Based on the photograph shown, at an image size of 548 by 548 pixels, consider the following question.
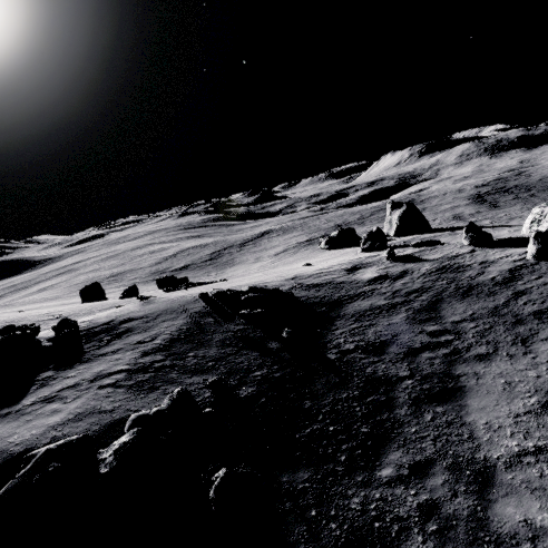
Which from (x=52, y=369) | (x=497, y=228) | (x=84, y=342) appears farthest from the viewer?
(x=497, y=228)

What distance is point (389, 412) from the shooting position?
8.62 meters

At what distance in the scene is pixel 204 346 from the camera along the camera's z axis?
12835 mm

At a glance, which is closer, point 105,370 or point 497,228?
point 105,370

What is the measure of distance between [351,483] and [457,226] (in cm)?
4216

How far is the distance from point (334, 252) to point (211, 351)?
31949mm

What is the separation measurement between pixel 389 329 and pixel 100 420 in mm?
9065

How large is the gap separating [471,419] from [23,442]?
1055 centimetres

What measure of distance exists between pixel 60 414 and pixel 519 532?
1053 centimetres

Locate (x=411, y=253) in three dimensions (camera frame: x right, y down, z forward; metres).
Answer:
(8.90, -1.34, 22.22)

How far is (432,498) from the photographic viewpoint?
6461 millimetres

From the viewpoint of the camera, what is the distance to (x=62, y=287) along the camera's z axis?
70641 millimetres

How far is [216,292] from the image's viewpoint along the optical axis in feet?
56.9

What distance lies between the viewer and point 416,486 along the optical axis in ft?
22.1

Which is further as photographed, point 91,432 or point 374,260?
point 374,260

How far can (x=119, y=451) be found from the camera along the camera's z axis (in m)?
7.68

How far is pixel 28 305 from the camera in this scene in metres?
51.1

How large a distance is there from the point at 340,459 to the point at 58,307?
1372 inches

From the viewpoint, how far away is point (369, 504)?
6.59 meters

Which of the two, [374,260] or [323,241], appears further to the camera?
[323,241]

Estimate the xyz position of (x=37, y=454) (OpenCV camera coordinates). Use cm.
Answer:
(-472, 363, 772)

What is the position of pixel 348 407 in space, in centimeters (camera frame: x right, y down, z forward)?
(191, 336, 903)

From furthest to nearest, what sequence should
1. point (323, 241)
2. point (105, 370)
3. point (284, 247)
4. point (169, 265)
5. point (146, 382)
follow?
point (169, 265) > point (284, 247) > point (323, 241) > point (105, 370) > point (146, 382)
